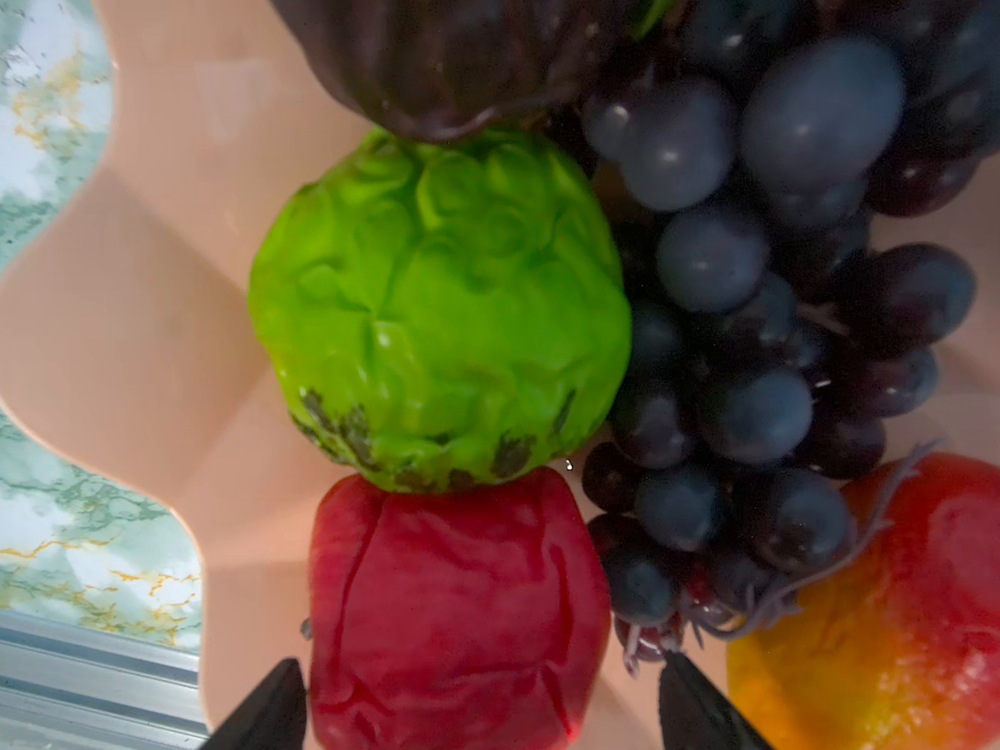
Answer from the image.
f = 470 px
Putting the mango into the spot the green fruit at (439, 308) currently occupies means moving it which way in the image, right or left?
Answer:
Left.
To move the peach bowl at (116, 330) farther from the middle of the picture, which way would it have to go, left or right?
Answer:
Left.
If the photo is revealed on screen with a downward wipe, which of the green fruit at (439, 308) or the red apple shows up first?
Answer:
The green fruit.
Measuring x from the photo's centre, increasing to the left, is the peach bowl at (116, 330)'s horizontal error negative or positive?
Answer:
Positive.
